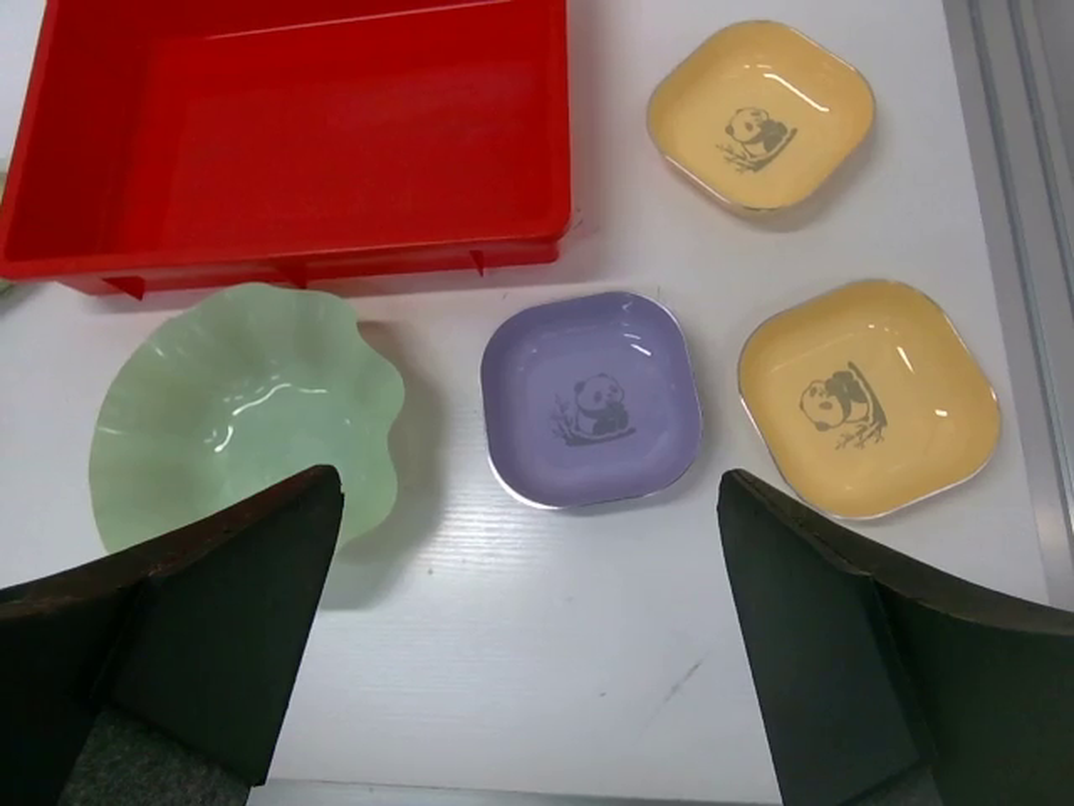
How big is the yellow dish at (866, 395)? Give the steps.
Physical span ≈ 14.5 cm
Opposite edges: (819, 298), (919, 498)
Span in the image = √((919 - 819)² + (498 - 298)²) = 224 px
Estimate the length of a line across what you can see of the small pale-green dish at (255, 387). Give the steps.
Physical span ≈ 21.7 cm
Opposite edges: (97, 420), (398, 411)
Span in the image = √((398 - 97)² + (420 - 411)²) = 301 px
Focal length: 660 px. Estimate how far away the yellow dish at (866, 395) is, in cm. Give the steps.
Depth = focal length · physical span / span in the image = 660 · 14.5 / 224 = 42.7 cm
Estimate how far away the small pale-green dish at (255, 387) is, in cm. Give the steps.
Depth = focal length · physical span / span in the image = 660 · 21.7 / 301 = 47.6 cm
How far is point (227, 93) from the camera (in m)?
0.589
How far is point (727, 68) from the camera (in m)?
0.511
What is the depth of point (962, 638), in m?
0.061
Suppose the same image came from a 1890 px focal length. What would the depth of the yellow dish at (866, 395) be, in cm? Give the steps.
Depth = focal length · physical span / span in the image = 1890 · 14.5 / 224 = 122.3 cm
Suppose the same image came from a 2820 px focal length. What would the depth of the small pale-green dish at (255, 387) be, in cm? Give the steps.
Depth = focal length · physical span / span in the image = 2820 · 21.7 / 301 = 203.3 cm
